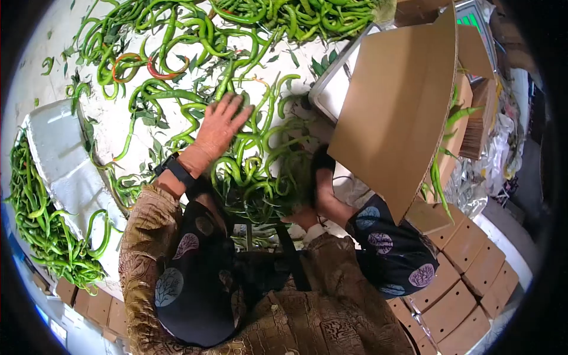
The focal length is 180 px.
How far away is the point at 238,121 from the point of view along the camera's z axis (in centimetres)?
39.5

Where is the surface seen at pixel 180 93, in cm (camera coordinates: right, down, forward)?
(-24.3, -18.4, 38.4)

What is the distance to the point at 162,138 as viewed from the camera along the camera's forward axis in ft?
1.43

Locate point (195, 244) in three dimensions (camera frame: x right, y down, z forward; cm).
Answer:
(-12.0, 11.2, 22.9)

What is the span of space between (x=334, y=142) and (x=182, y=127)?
0.41m

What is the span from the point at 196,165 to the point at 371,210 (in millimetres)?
424

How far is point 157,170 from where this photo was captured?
1.058ft

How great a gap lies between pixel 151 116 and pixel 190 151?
21.5 centimetres

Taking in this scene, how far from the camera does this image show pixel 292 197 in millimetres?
583

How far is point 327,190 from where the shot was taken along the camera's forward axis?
1.814 ft

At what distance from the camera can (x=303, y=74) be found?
461 millimetres

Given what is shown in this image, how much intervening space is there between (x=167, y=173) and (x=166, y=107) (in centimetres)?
24.7

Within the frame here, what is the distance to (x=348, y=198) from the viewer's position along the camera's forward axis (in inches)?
26.90

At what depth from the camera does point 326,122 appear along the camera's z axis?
549mm

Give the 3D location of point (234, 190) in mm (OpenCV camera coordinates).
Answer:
(-136, 74, 565)

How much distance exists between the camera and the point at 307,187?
582 millimetres
